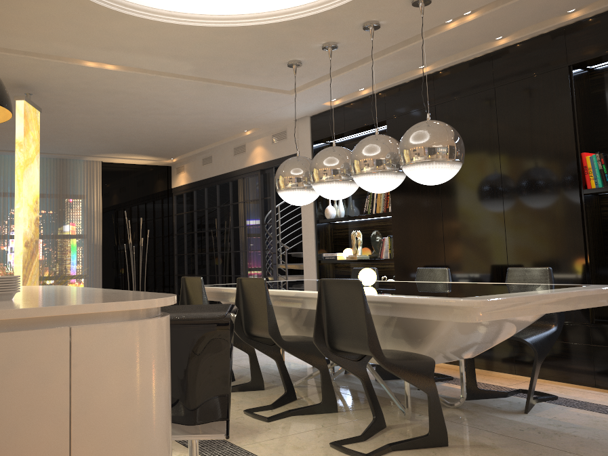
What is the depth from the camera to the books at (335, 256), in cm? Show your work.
Edges: (322, 257), (346, 257)
Actual size parallel to the image plane ~ 26.6 cm
Size in the image = 346 - 322 = 24 px
Focal length ~ 600 px
Depth = focal length * actual size / size in the image = 600 * 26.6 / 24 = 665.0 cm
